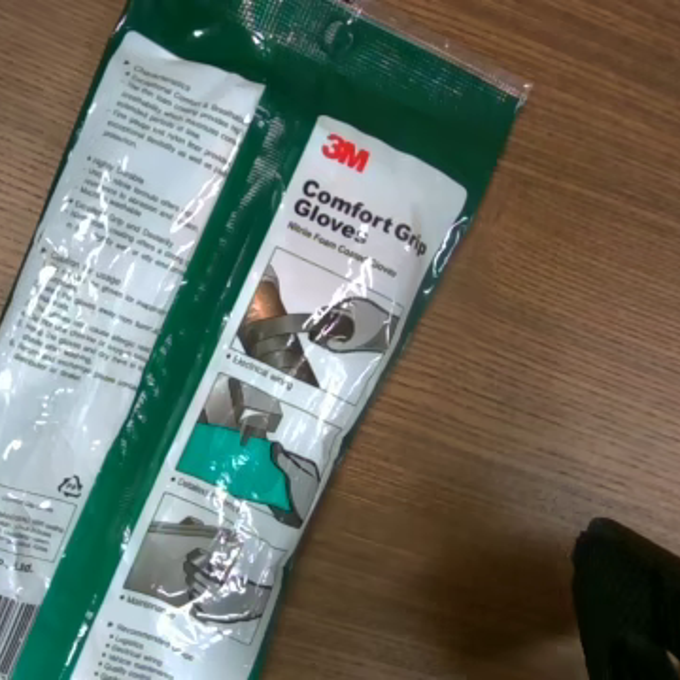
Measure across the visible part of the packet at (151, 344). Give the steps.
True size ≈ 12.7 cm
Edge pixels: (15, 287), (354, 431)
Apparent size = sqrt((354 - 15)^2 + (431 - 287)^2) = 368 px
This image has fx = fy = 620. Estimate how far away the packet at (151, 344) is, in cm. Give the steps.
Distance from the camera = focal length * true size / apparent size = 620 * 12.7 / 368 = 21.4 cm
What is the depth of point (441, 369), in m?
0.233
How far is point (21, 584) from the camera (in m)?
0.214
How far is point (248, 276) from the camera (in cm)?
21.0
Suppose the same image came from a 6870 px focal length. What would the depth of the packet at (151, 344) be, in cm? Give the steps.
Distance from the camera = focal length * true size / apparent size = 6870 * 12.7 / 368 = 237.1 cm
